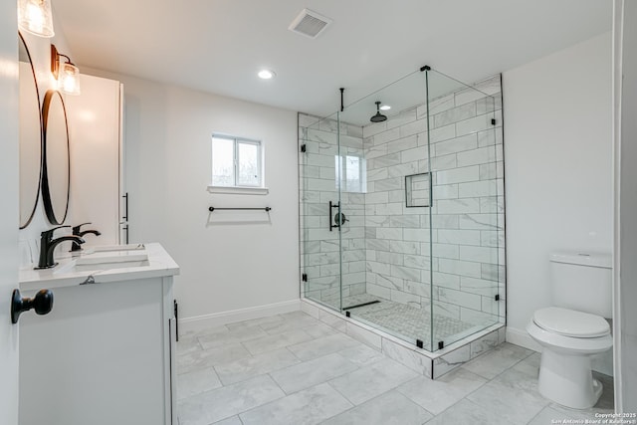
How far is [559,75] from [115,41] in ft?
10.8

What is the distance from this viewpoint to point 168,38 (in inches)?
80.8

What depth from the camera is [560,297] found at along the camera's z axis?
6.81 feet

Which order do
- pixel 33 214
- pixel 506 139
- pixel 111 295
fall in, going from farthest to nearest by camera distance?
pixel 506 139 → pixel 33 214 → pixel 111 295

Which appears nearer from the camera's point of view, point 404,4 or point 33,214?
point 33,214

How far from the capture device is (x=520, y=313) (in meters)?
2.48

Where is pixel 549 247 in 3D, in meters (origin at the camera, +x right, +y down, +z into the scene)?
(1.83, 0.28, 2.30)

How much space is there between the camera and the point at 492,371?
2.05 m

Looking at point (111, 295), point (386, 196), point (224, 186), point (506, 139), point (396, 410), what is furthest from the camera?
point (386, 196)

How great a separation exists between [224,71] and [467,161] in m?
2.31

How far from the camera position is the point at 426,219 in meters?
3.14

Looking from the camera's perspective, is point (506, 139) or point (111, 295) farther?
point (506, 139)

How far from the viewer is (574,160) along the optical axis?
85.5 inches

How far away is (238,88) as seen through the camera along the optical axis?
9.36 ft

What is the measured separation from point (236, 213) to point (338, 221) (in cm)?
116

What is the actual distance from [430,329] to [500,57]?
7.44 ft

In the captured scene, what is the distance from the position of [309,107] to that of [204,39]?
1.52m

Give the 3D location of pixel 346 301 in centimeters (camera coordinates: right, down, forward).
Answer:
(32, 101, 333)

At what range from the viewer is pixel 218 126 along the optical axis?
9.92 feet

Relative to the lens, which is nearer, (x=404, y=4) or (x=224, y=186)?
(x=404, y=4)

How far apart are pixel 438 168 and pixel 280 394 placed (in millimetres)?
2180

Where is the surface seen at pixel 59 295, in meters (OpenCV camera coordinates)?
(-0.94, 0.30, 1.06)

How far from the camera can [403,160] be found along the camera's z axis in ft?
11.1
